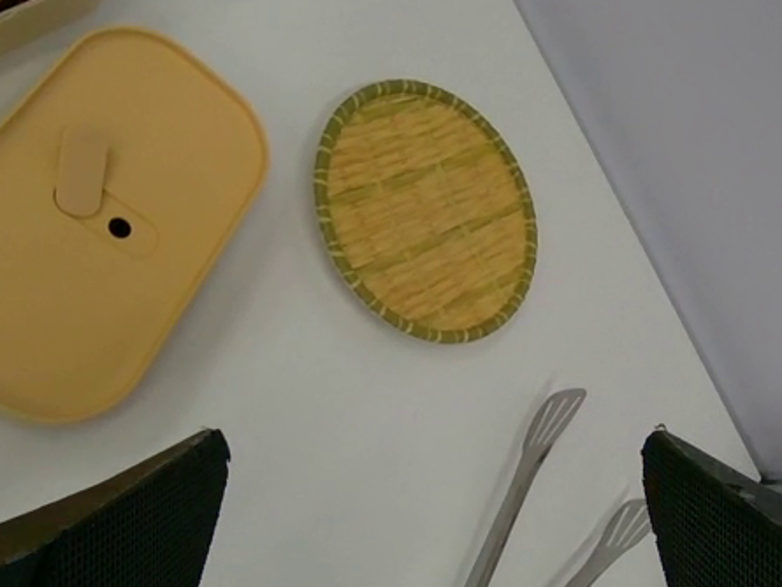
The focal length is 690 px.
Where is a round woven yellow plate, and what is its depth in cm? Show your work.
Position in the image: (422, 194)
Endpoints: (362, 88), (486, 335)
Size in the image = sqrt((486 - 362)**2 + (335 - 88)**2) = 276 px
Actual size ~ 17.6 cm
Distance from the camera = focal length * actual size / size in the image = 690 * 17.6 / 276 = 44.0 cm
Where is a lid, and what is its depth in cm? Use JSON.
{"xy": [39, 282], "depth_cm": 28.3}
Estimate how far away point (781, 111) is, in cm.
49.6
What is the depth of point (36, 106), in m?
0.292
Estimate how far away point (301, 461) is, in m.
0.390
